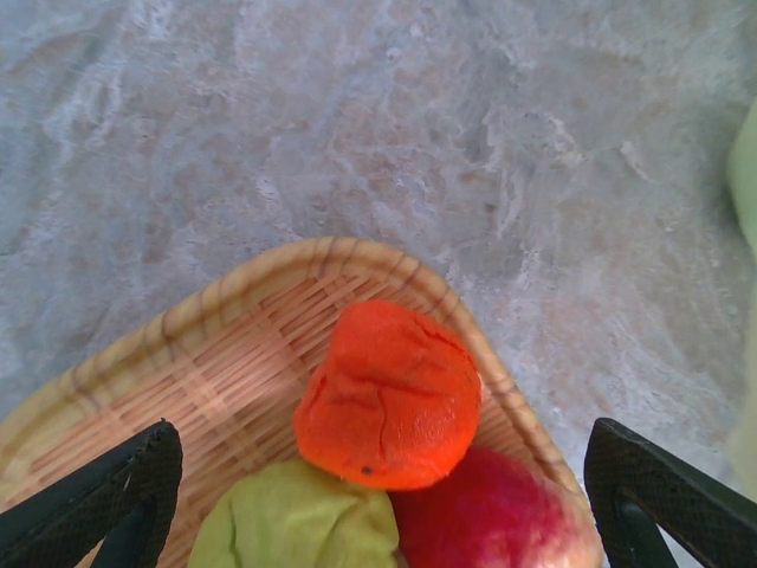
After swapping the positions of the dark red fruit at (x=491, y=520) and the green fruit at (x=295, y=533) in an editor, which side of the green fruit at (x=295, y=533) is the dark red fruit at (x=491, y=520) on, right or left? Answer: Left.
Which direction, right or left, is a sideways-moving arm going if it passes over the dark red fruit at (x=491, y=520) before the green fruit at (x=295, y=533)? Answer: Left.
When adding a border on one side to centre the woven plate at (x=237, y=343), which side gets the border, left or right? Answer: Left.
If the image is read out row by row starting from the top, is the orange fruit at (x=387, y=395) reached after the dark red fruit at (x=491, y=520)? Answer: No.
